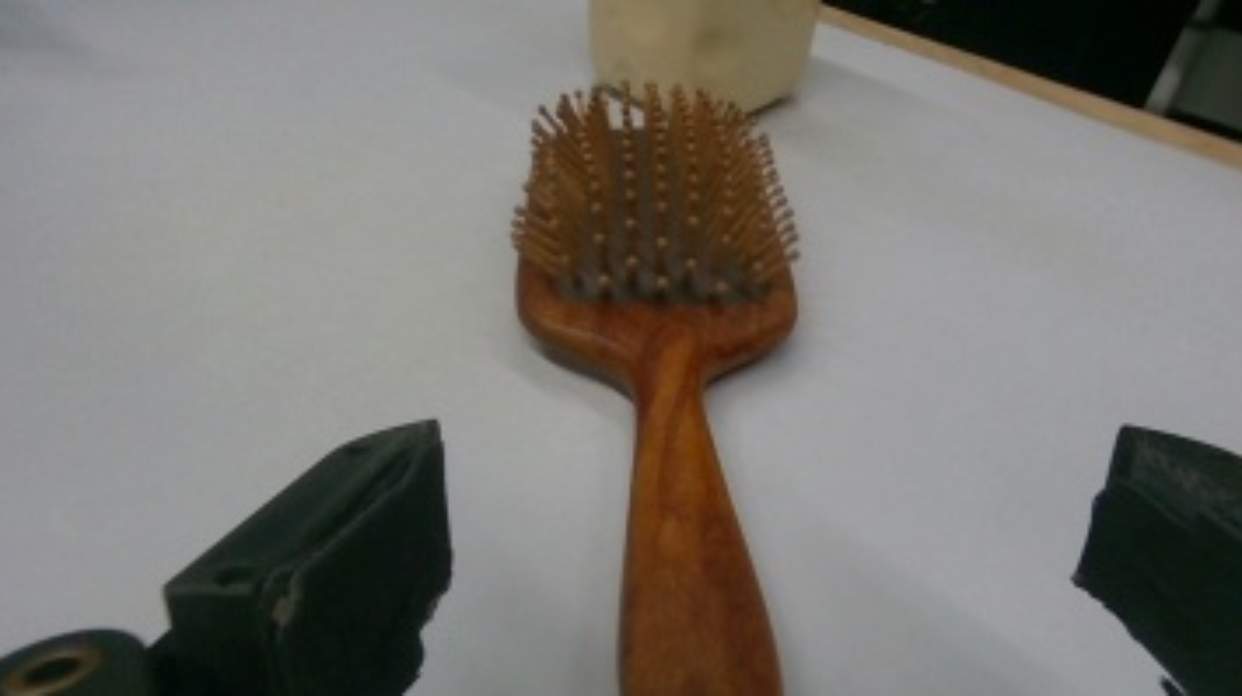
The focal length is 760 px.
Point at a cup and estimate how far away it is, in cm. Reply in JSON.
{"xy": [704, 43], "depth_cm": 30.5}
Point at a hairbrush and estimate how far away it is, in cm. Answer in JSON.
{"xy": [680, 435], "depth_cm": 18.0}
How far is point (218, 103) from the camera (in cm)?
31.4
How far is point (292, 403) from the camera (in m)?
0.198
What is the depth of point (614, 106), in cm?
34.8
